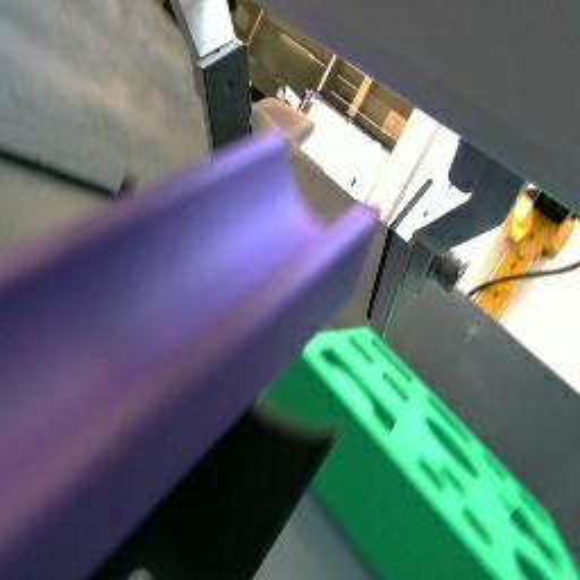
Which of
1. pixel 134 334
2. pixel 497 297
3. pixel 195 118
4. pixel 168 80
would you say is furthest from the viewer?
pixel 497 297

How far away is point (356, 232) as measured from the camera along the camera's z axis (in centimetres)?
12.5

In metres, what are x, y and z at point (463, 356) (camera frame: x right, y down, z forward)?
(0.248, 0.069, 0.484)

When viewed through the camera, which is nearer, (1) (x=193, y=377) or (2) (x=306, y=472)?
(1) (x=193, y=377)

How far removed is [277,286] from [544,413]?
19.27 inches

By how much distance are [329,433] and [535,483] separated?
46.3cm

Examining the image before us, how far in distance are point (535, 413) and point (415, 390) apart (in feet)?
0.692

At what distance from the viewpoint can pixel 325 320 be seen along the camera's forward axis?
135 mm

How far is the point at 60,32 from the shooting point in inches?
12.38

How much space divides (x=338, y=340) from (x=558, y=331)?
0.432 metres

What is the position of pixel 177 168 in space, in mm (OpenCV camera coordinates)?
(-130, -112, 435)

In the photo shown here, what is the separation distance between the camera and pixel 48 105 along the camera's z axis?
0.295 m

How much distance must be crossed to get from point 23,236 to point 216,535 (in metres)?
0.189

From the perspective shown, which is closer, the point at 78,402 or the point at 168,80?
the point at 78,402

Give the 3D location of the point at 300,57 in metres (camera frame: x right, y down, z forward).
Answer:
(0.207, -2.164, 4.370)

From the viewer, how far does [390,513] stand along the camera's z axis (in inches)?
7.94

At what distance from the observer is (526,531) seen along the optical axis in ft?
0.942

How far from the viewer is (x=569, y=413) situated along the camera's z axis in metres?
0.435

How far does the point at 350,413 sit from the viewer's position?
8.44 inches

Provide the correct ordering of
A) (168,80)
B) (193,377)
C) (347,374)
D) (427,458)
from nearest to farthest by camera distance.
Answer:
(193,377), (427,458), (347,374), (168,80)

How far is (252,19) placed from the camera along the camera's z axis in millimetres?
4763
